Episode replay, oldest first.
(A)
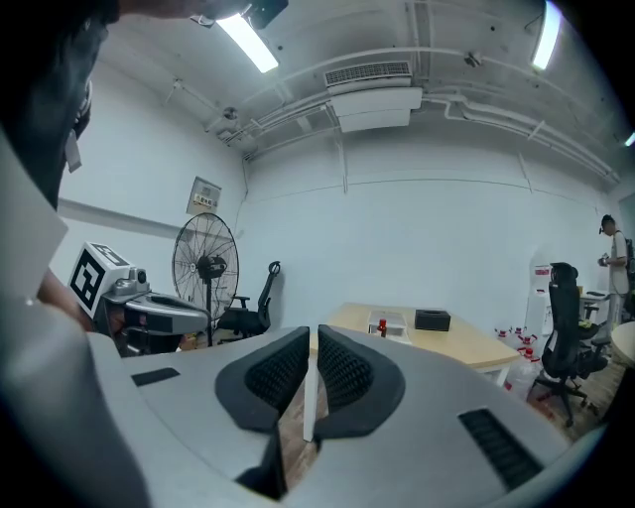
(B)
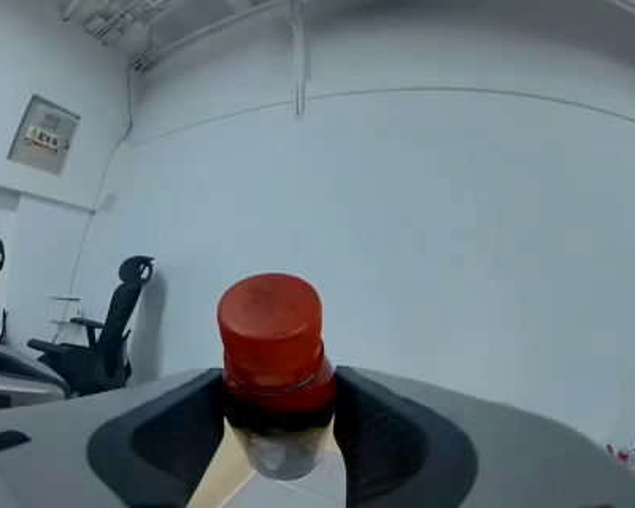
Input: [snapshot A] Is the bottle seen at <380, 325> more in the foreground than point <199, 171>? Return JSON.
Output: {"value": true}
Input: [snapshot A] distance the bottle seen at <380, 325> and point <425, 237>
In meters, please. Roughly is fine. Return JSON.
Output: {"value_m": 1.2}
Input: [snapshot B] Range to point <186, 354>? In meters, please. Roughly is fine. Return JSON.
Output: {"value_m": 1.2}
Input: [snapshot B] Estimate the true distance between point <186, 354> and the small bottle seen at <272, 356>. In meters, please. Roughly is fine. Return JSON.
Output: {"value_m": 1.5}
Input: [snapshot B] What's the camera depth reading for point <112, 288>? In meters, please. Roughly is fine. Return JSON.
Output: {"value_m": 1.4}
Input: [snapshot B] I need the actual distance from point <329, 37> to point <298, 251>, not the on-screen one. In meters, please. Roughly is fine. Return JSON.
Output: {"value_m": 1.3}
